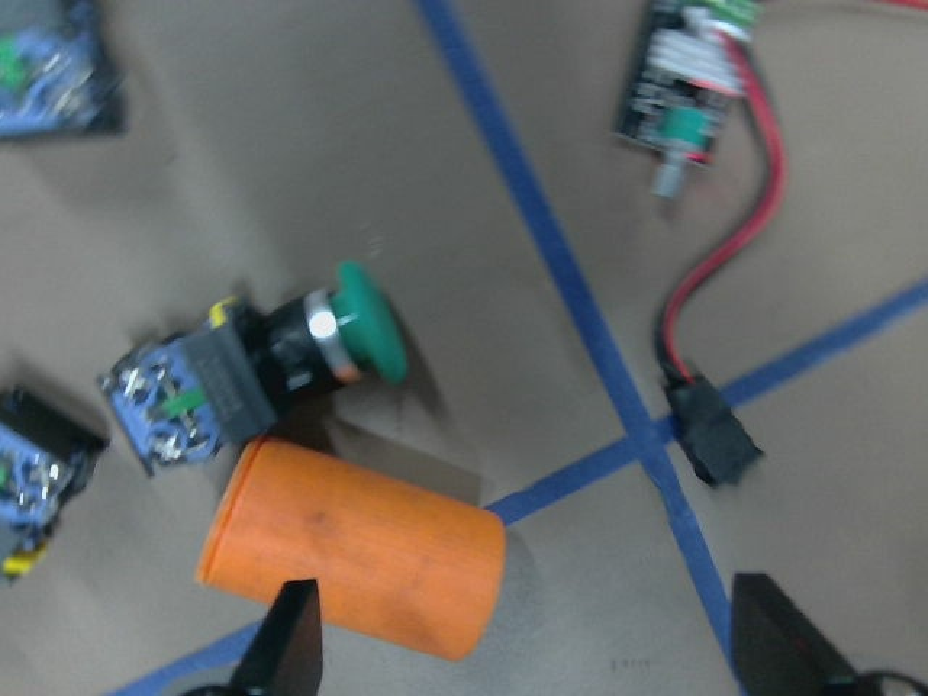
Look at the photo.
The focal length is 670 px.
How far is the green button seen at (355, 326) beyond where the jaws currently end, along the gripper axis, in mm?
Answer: 36 mm
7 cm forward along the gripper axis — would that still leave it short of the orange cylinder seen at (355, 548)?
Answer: No
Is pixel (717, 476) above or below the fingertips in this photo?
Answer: Above
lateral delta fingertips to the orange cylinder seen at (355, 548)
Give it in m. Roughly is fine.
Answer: Left 0.04 m
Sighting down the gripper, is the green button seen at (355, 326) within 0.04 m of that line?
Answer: No
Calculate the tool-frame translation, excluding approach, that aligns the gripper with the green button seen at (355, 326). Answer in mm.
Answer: Left 44 mm; up 60 mm
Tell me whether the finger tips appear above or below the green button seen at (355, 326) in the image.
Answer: Below
